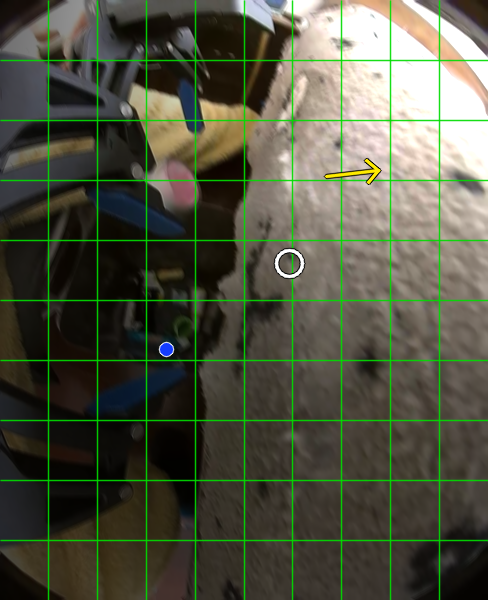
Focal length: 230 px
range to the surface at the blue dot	38.8 cm
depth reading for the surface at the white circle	10.2 cm
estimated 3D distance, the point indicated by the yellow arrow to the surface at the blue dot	39.7 cm
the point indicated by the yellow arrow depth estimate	6.2 cm
